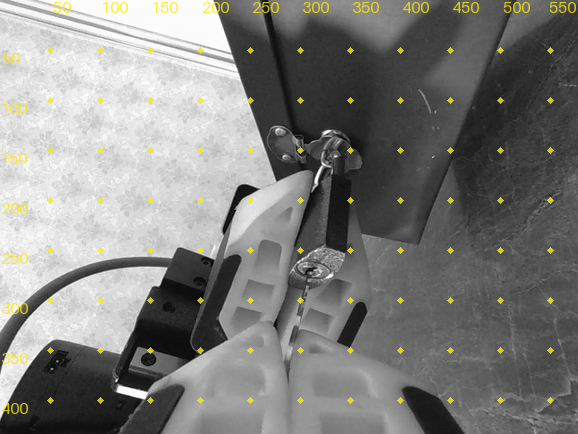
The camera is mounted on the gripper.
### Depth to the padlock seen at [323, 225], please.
Roughly 10.2 cm.

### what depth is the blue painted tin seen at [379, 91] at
About 11.6 cm.

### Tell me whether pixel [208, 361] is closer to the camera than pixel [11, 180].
Yes.

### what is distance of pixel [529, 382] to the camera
Approximately 13.3 cm.

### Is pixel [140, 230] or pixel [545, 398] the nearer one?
Pixel [545, 398] is the nearer one.

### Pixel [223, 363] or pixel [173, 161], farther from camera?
Pixel [173, 161] is further.

